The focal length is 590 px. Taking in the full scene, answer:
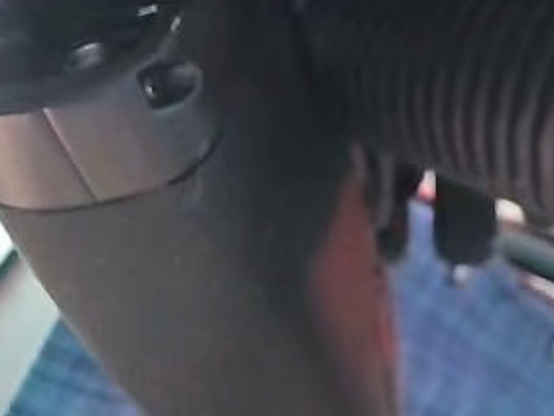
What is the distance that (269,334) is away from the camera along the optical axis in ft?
0.249

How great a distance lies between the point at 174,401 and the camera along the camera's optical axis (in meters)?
0.081

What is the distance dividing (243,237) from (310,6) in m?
0.029

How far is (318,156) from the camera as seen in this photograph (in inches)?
2.85

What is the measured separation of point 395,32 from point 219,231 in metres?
0.030

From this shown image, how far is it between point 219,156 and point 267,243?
1.3 centimetres

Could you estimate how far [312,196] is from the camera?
73 millimetres

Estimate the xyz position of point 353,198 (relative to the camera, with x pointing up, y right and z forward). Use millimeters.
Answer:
(1, 10, 79)

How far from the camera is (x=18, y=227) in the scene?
6.7 centimetres

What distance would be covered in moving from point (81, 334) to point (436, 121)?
4.7 centimetres

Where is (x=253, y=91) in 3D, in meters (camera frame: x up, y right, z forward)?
(0.012, -0.002, 0.063)

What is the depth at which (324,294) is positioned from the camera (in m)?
0.078

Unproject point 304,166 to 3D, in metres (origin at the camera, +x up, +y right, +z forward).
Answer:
(0.005, 0.003, 0.071)

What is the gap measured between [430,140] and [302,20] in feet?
0.072

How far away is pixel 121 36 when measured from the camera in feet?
0.189

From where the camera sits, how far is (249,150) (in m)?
0.065

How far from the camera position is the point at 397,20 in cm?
6.6
